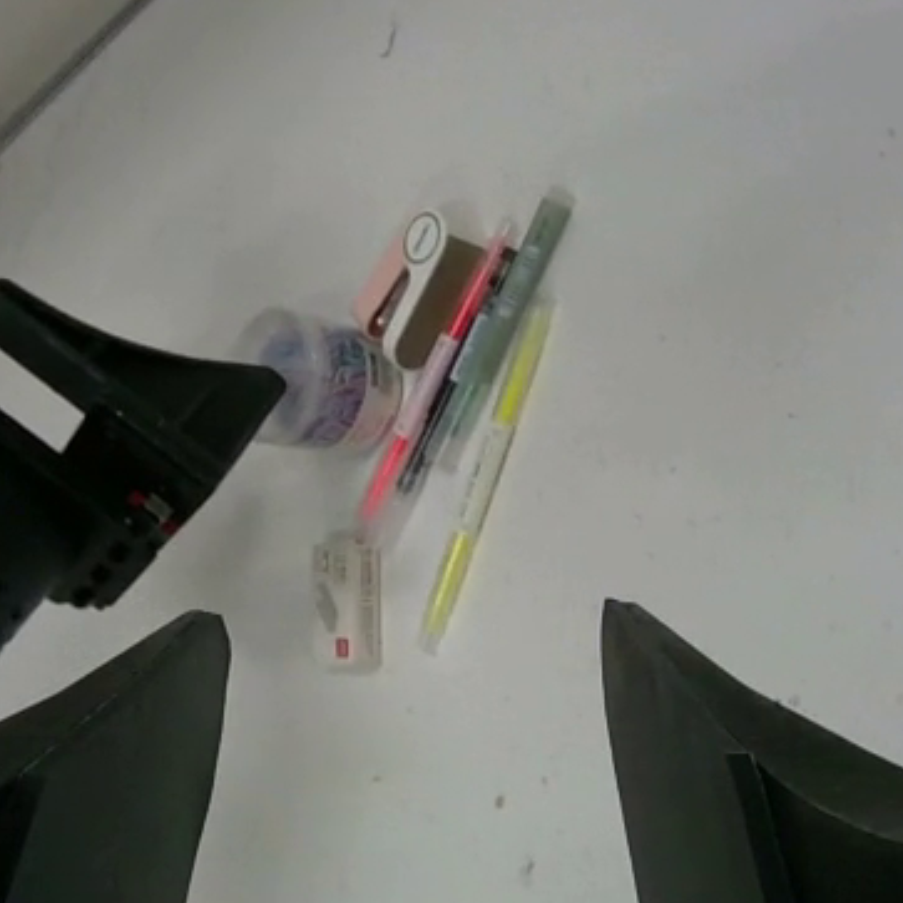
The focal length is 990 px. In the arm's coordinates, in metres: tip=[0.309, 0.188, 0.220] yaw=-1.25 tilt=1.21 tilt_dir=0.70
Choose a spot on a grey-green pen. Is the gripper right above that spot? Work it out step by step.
Grey-green pen: pixel (488, 339)
Where the gripper would land: (898, 650)
Error right in the picture ≈ -0.141 m
Error up in the picture ≈ 0.127 m
Picture right, in the arm's axes = (cos(yaw), sin(yaw)) = (cos(-1.25), sin(-1.25)) = (0.315, -0.949)
Picture up, in the arm's axes = (-sin(yaw), cos(yaw)) = (0.949, 0.315)
Move = error right × picture right + error up × picture up = -0.141 × (0.315, -0.949) + 0.127 × (0.949, 0.315) = (0.076, 0.174) m
Target = tip + move = (0.309, 0.188) + (0.076, 0.174) = (0.385, 0.362) m
Length of the move = √(0.076² + 0.174²) = 0.190 m
Lined up (within 0.02 m)? 0.190 ≥ 0.02, so no
